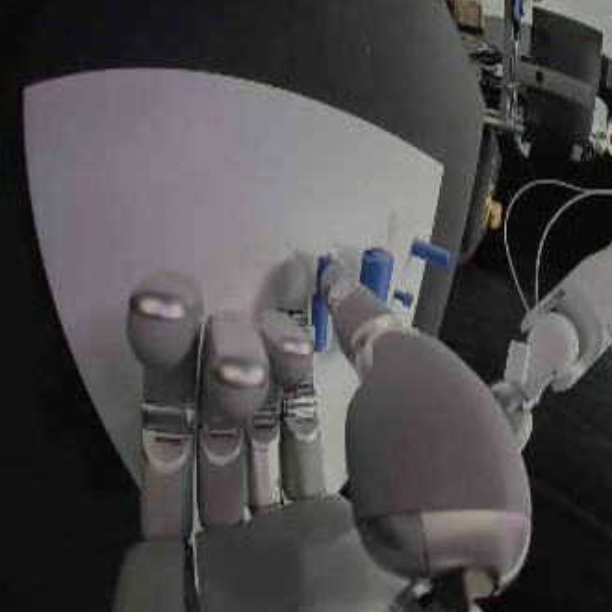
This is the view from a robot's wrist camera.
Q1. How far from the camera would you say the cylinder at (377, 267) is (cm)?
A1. 15.2

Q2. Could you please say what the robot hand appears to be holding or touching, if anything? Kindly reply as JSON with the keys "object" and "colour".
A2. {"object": "small upright piece", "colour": "blue"}

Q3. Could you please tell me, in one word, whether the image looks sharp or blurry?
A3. Blurry

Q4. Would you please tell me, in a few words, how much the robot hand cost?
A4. Can't tell from the photo.

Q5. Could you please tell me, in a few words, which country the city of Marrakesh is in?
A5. It's in Morocco.

